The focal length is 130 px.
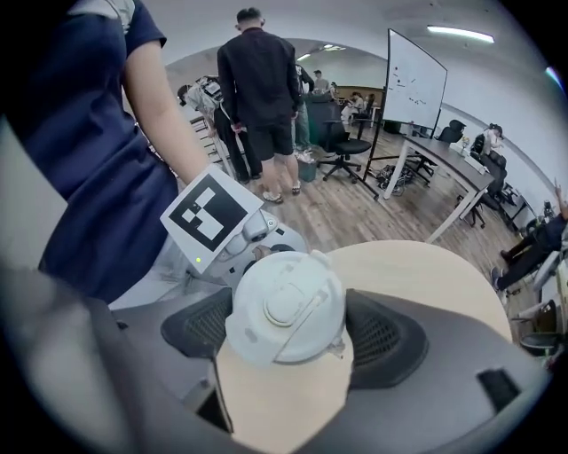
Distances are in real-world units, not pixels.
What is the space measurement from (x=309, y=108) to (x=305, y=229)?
1502 mm

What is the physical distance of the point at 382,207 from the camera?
1299 mm

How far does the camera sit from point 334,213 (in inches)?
51.63

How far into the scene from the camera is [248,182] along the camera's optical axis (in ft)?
5.855

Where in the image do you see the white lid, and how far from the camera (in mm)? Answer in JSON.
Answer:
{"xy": [286, 306], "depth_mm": 77}

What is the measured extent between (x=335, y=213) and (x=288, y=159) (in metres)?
0.711

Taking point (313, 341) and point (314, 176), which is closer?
point (313, 341)

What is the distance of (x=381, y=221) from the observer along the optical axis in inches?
46.84

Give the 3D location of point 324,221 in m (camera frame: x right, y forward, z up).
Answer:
(0.362, 1.262, 0.028)

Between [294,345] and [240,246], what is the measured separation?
0.100 meters

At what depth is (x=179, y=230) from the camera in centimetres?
9.6

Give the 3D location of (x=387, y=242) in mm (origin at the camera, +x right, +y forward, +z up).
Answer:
(263, 301, -48)

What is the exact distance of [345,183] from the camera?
1.600 m

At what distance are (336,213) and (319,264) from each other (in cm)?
131.5

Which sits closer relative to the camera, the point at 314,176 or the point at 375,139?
the point at 375,139

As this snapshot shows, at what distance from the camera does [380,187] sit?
1492 millimetres

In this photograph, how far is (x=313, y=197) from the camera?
1.483 m

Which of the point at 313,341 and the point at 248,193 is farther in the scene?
the point at 248,193
